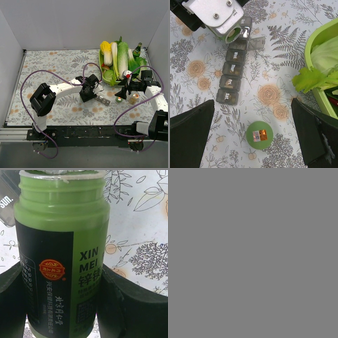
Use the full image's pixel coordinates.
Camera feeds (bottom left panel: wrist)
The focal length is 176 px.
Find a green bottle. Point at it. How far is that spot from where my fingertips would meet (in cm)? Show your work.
Where the fingertips would meet: pixel (61, 261), depth ~ 14.9 cm
Green bottle: pixel (58, 221), depth ~ 7.2 cm
Forward = object depth - fingertip depth = 7.2 - 14.9 = -7.7 cm
Right of the fingertips ~ -0.1 cm
Down from the fingertips ~ -2.6 cm
Straight-line distance = sqrt(forward**2 + right**2 + down**2) = sqrt((-7.7)**2 + (-0.1)**2 + (-2.6)**2) = 8.1 cm
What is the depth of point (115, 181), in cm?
13.6
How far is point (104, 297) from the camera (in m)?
0.099
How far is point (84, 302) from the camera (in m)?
0.096
